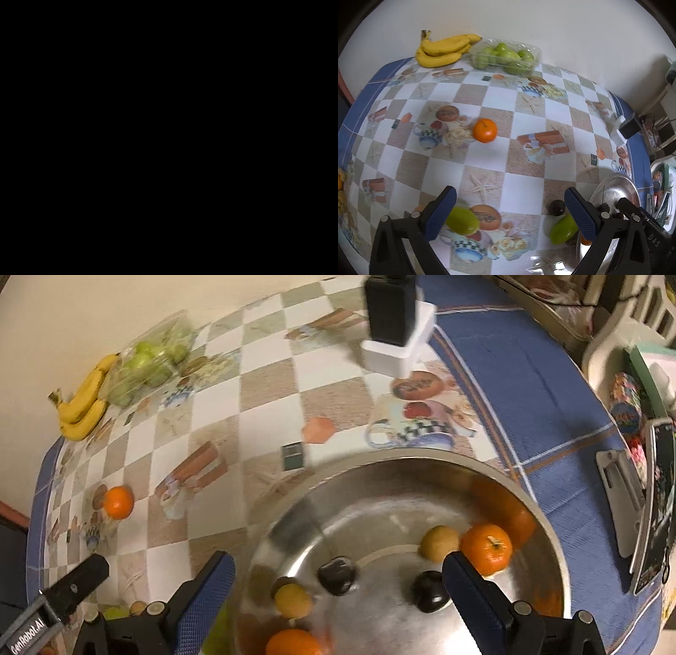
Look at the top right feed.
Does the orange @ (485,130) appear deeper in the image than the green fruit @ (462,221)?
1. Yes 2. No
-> 1. Yes
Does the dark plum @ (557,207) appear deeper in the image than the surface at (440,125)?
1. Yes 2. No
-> 2. No
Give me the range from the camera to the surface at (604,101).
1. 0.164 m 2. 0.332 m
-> 2. 0.332 m
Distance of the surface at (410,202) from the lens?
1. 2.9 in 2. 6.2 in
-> 2. 6.2 in
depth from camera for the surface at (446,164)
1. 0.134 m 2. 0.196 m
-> 2. 0.196 m
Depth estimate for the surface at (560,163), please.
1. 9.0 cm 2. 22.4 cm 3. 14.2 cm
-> 2. 22.4 cm
